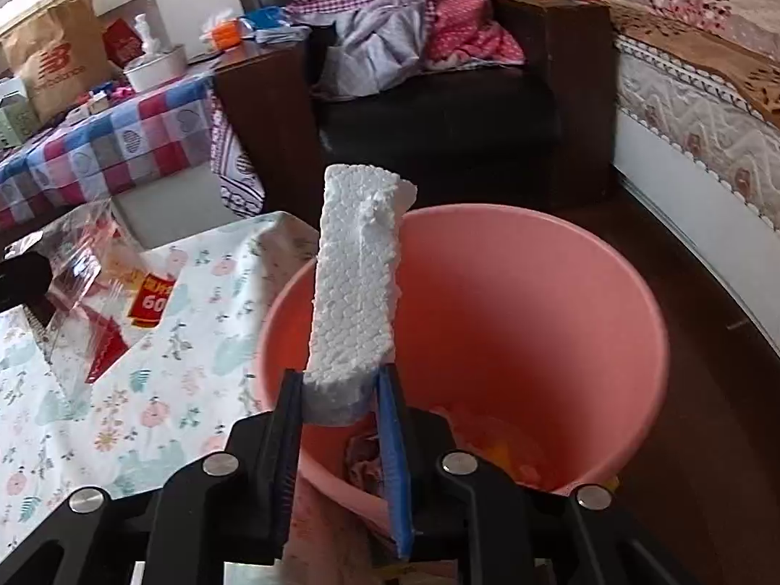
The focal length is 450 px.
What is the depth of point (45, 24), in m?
1.02
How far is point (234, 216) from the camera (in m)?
1.12
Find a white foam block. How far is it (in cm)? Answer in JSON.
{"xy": [366, 202], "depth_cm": 15.5}
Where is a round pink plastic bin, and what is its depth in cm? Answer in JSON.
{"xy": [527, 325], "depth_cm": 30.9}
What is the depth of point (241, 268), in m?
0.37
